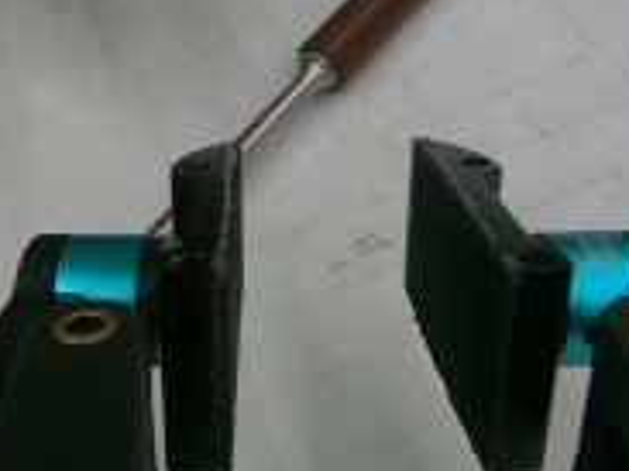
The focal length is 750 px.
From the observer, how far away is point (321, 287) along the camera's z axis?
0.183 metres

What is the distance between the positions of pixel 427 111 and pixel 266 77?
0.052m

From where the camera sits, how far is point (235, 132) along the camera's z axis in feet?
0.711

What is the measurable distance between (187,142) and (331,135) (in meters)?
0.043

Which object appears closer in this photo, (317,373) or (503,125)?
(317,373)

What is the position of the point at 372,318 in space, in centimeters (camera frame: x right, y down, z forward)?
(1.3, 1.9, 17.6)

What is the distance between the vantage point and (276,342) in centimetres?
17.6

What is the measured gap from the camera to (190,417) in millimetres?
82

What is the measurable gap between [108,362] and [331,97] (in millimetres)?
164

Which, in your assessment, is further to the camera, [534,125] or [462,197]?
[534,125]

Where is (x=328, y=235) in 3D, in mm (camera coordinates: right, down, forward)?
(3, 0, 191)

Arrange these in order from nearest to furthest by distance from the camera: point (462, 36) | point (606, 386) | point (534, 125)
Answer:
point (606, 386) → point (534, 125) → point (462, 36)

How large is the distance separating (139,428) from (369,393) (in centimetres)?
11.2

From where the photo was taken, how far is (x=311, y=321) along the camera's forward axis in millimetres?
178

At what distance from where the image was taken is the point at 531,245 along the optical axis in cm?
8.1

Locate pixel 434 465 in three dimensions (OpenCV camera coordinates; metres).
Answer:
(0.024, 0.046, 0.155)

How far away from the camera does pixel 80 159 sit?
0.718 ft

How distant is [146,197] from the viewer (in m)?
0.207

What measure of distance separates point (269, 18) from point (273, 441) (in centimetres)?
14.2

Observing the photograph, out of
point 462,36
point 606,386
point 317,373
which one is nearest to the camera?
point 606,386

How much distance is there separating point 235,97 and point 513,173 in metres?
0.085

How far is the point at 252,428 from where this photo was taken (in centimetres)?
16.5

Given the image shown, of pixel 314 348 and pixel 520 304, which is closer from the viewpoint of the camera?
pixel 520 304
